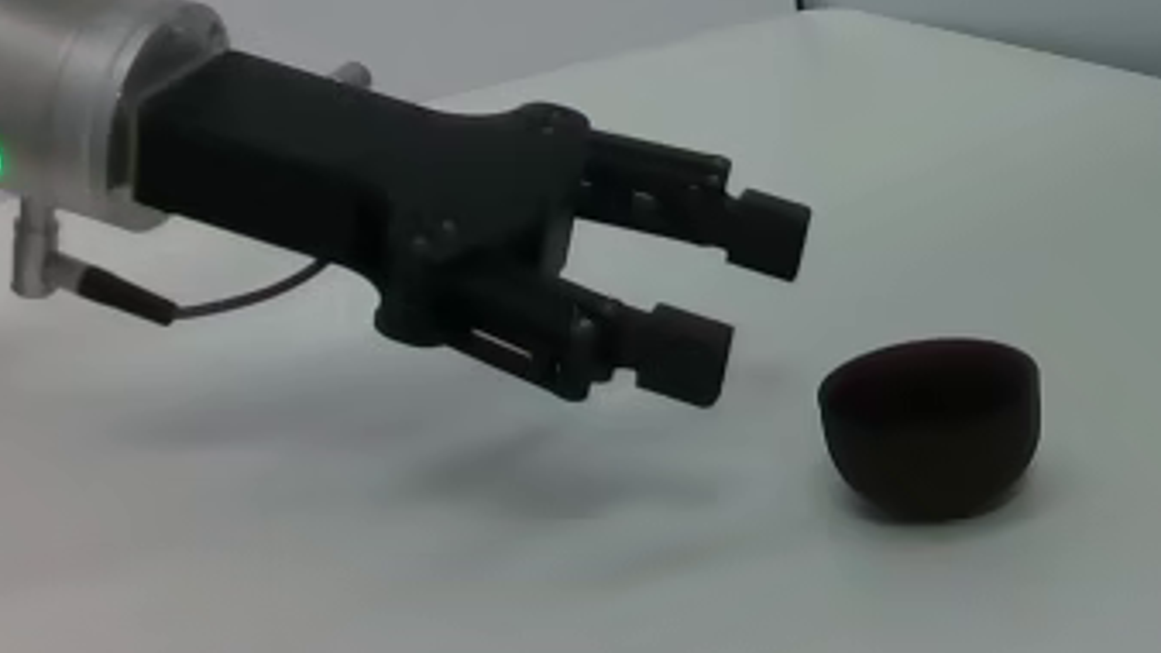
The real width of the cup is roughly 4.8 cm.
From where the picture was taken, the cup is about 46.0 cm away.
